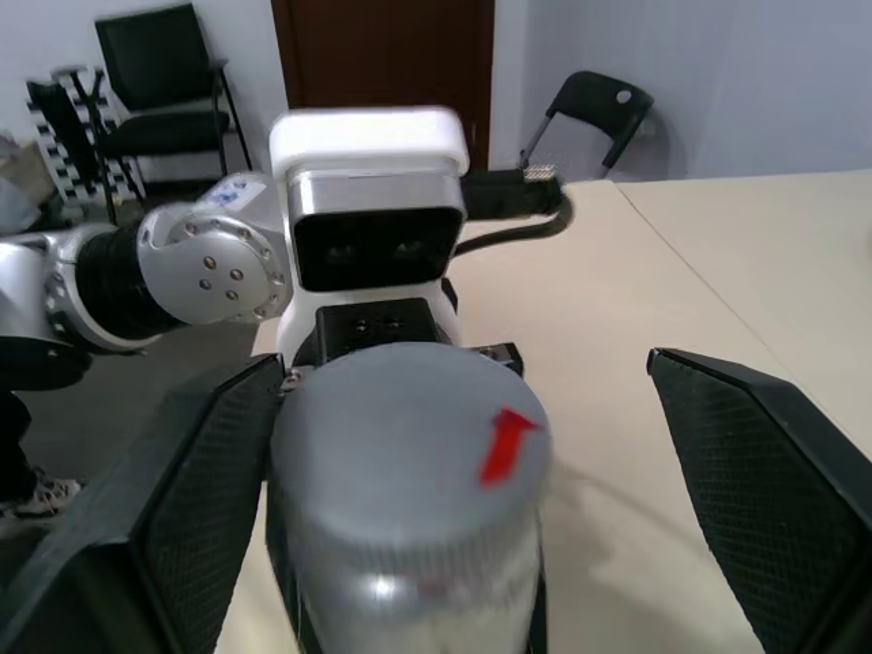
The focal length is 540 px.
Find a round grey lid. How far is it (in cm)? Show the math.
Position in the image: (395, 459)
Edge pixels: (274, 465), (548, 427)
Size in pixels = √((548 − 274)² + (465 − 427)²) = 277 px
Physical size ≈ 4.6 cm
Depth = focal length × physical size ÷ size in pixels = 540 × 4.6 ÷ 277 = 9.0 cm
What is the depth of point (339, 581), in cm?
7.8
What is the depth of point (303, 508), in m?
0.081
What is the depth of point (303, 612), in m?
0.090
